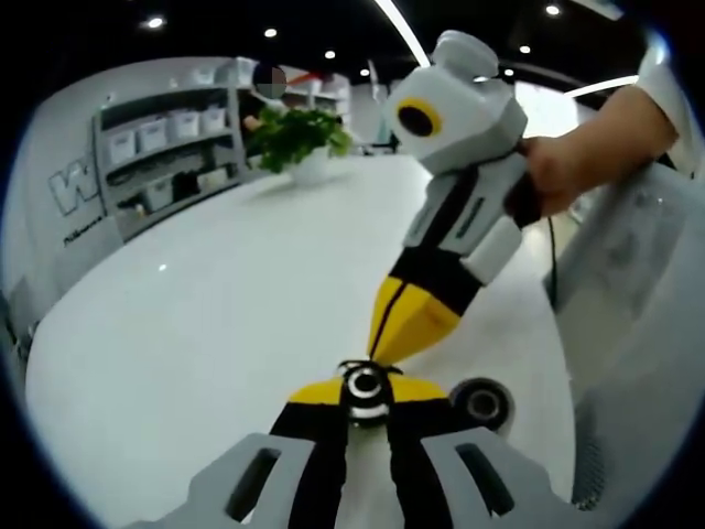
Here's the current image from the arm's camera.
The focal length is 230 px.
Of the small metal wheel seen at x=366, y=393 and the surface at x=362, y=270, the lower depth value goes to the small metal wheel seen at x=366, y=393.
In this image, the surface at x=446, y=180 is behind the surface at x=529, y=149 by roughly 41 mm.
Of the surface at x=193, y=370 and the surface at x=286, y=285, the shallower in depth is the surface at x=193, y=370.
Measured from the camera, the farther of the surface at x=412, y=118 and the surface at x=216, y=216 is the surface at x=216, y=216.
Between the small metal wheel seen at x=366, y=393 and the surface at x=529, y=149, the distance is 171 mm.
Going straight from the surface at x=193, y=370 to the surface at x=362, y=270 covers 202 mm.
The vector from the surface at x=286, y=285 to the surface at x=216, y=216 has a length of 494 mm.
